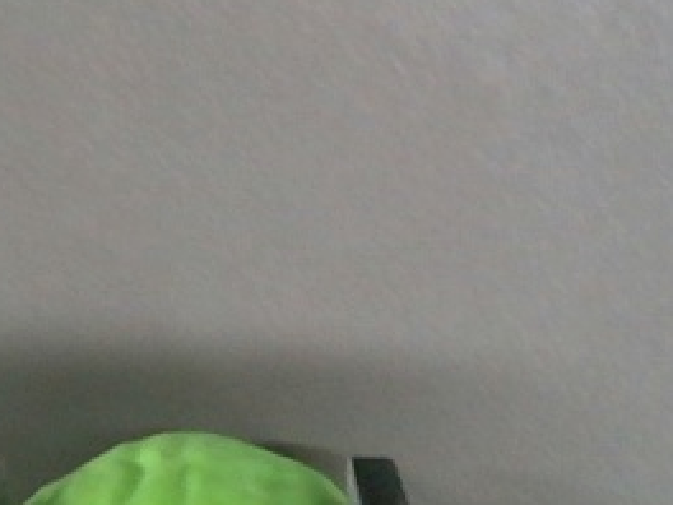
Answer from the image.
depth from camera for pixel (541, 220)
It's 0.185 metres away.
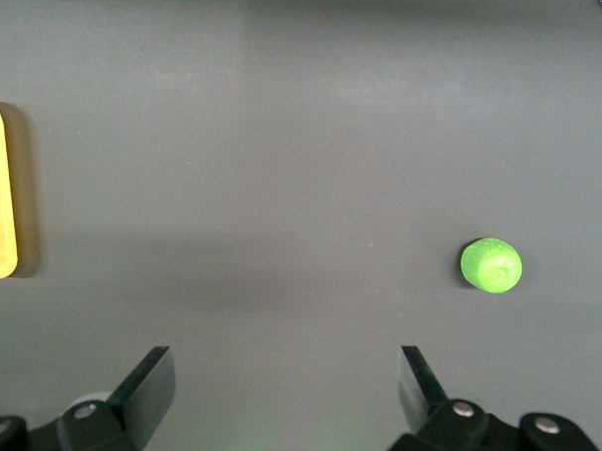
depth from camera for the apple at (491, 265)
It's 0.501 metres away.
